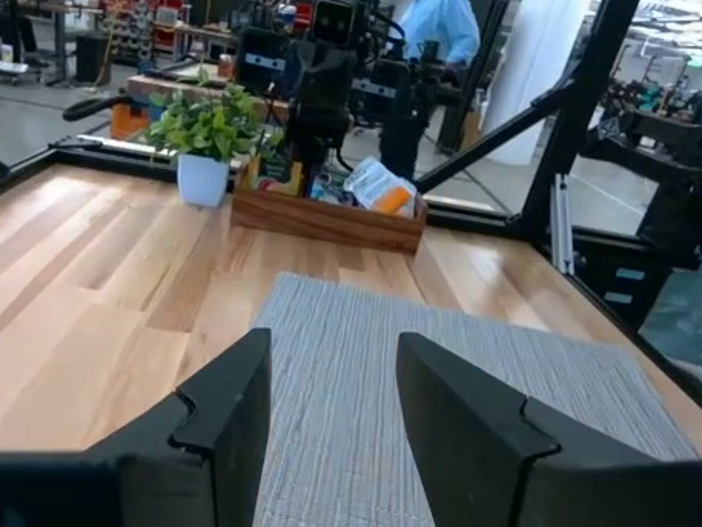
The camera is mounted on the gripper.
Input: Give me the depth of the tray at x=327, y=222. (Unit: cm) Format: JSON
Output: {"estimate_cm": 63}
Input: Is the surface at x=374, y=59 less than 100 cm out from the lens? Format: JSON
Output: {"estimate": true}
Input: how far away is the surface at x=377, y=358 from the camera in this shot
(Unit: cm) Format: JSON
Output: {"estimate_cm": 42}
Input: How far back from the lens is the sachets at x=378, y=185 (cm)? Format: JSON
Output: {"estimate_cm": 66}
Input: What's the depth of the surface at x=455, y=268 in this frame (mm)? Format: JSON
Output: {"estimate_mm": 641}
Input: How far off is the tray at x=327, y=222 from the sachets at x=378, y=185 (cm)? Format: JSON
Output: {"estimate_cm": 9}
